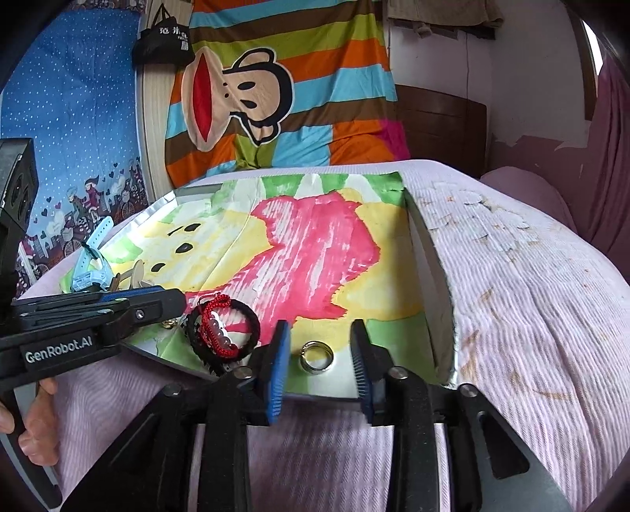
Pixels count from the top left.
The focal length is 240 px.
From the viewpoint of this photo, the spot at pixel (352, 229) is 23.8cm away.
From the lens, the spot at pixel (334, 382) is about 12.3cm away.
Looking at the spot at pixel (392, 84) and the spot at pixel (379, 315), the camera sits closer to the spot at pixel (379, 315).
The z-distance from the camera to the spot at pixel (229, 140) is 101.4cm.
